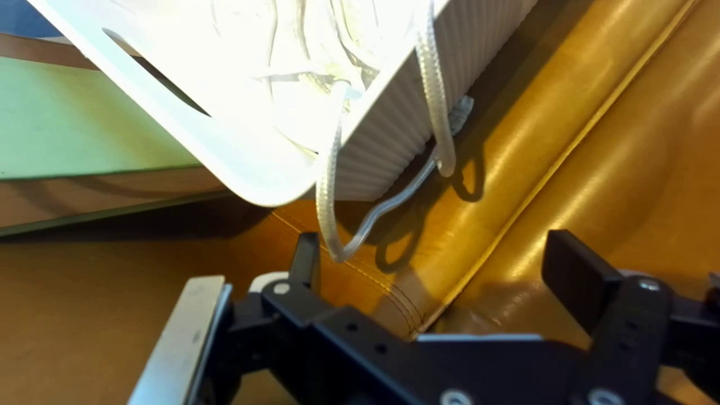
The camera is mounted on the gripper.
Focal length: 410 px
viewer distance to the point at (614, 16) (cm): 28
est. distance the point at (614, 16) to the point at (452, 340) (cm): 29
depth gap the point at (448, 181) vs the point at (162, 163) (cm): 8
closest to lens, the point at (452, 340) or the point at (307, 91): point at (452, 340)
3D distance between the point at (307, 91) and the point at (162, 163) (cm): 15
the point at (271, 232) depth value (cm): 31
